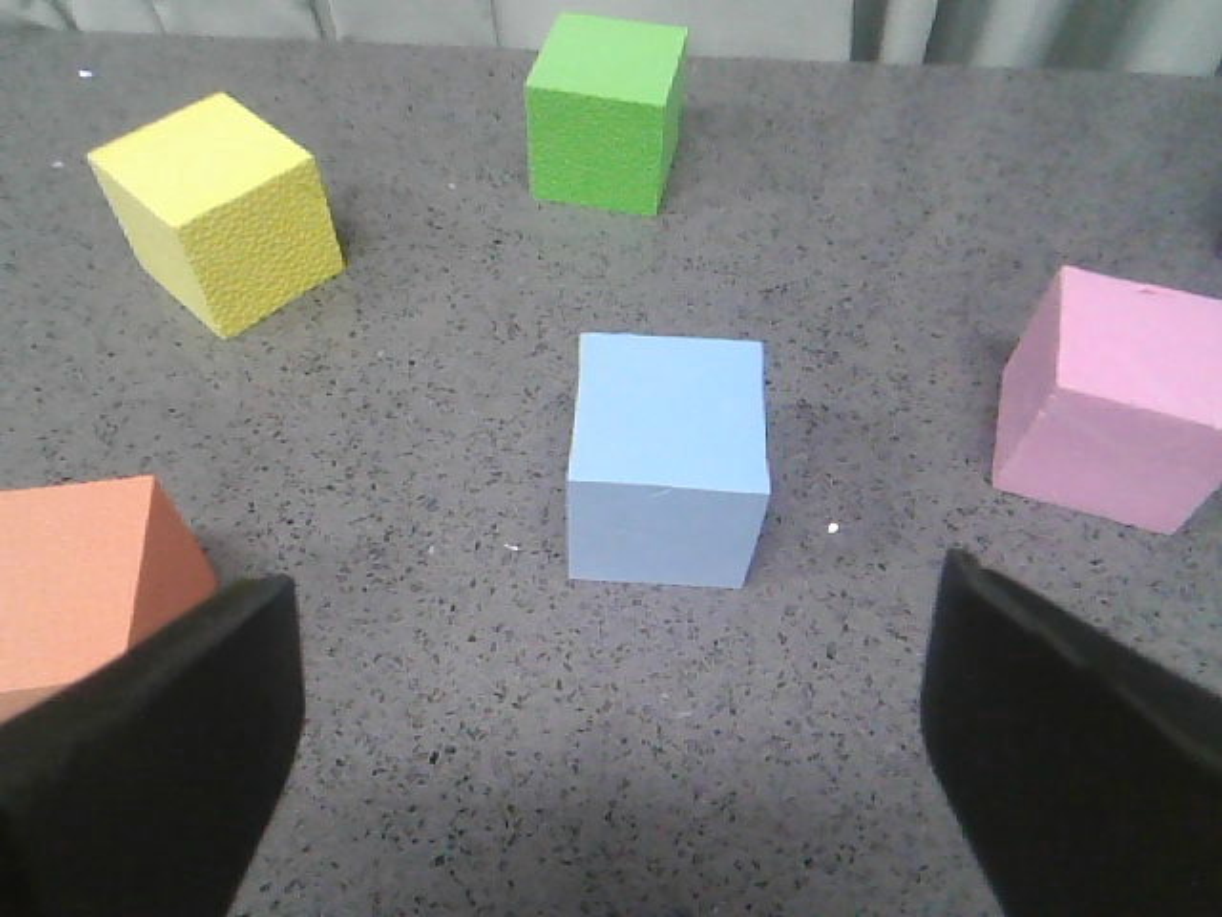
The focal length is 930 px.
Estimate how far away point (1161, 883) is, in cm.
6.9
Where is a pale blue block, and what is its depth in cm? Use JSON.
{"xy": [669, 457], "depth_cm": 27.6}
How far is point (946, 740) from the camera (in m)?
0.097
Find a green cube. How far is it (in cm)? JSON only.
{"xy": [604, 85], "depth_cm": 39.5}
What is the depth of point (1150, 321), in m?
0.316
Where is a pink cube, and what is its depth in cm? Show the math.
Pixel: (1110, 419)
Opposite edges: (1093, 513), (1143, 285)
Size in the image = √((1143 − 1093)² + (513 − 285)²) = 233 px
Physical size ≈ 8.1 cm
Depth = focal length × physical size ÷ size in the image = 930 × 8.1 ÷ 233 = 32.3 cm
